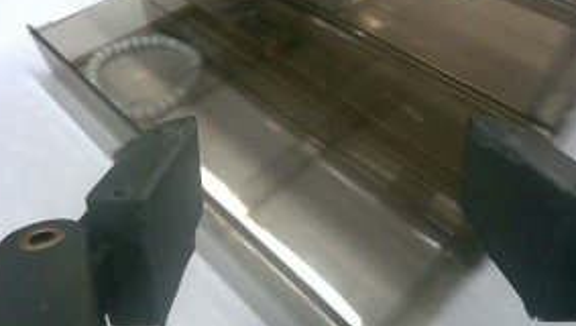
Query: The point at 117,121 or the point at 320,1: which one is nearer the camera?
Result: the point at 320,1
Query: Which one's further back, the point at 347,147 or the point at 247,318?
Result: the point at 347,147
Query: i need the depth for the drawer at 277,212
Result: 18.6 centimeters
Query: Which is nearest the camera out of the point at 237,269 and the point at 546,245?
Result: the point at 546,245
